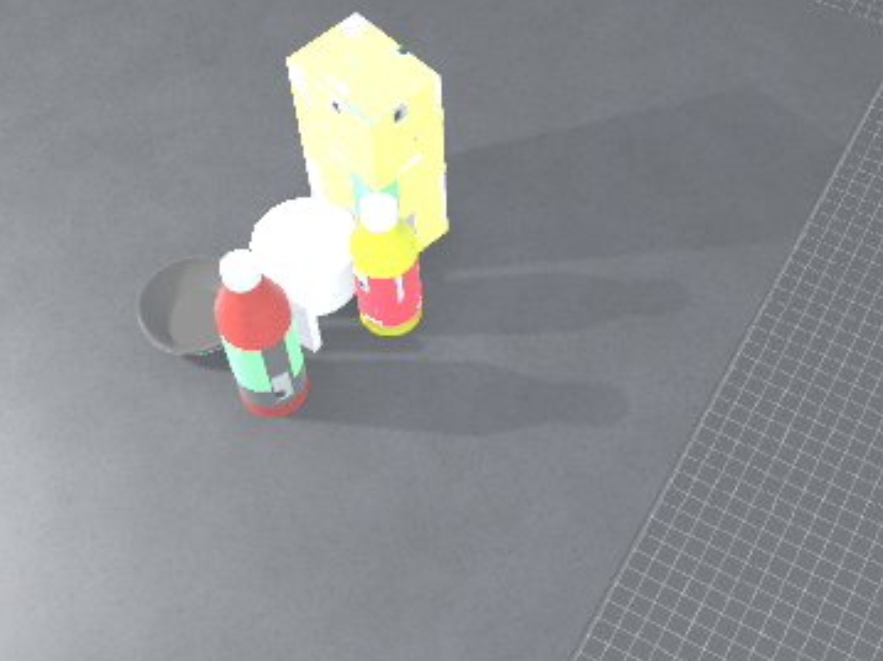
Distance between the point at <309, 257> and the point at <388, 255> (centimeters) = 15.8 centimetres
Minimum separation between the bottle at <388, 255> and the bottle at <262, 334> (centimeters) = 7.0 centimetres
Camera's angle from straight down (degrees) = 34°
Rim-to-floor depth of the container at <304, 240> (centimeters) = 5.3 centimetres
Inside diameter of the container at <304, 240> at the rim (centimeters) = 8.8 centimetres
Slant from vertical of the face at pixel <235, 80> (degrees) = 90°
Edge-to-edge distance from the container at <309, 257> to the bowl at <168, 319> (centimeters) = 1.1 centimetres
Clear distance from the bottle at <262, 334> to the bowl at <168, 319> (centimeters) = 2.0 centimetres
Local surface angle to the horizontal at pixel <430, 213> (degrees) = 90°
